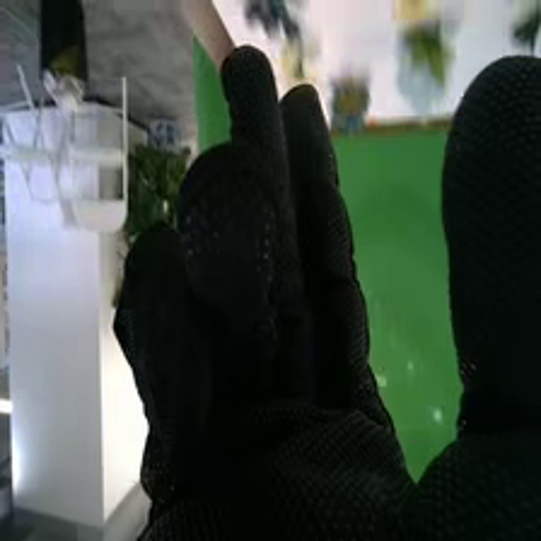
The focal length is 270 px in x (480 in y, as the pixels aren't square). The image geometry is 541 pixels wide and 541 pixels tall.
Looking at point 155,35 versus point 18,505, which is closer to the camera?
point 155,35

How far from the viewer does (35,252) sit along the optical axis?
8.243 feet

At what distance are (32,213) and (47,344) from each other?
2.275ft

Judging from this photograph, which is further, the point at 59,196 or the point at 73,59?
the point at 59,196

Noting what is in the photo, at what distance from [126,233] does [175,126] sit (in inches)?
30.43

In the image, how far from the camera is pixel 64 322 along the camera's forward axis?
2.51m

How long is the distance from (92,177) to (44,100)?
0.53m

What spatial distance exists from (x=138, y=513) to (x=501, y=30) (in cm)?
358.4

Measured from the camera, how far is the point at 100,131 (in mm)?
2354

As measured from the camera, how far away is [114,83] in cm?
218.1

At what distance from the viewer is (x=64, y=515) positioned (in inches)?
99.67

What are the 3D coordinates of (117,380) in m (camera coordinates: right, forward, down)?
(-1.542, 2.681, 0.622)

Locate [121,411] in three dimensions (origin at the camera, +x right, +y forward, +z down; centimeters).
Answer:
(-153.4, 275.0, 81.8)

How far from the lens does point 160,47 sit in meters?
1.80

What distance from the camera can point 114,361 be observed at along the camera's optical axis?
2.64 metres

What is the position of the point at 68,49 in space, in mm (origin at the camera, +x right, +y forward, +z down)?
(-1157, 1531, -699)

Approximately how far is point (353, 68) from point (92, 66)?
2.34 metres

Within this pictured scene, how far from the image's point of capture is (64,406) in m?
2.52

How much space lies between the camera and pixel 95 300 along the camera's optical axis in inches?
97.62

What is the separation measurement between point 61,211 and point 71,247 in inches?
7.70

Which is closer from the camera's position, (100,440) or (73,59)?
(73,59)
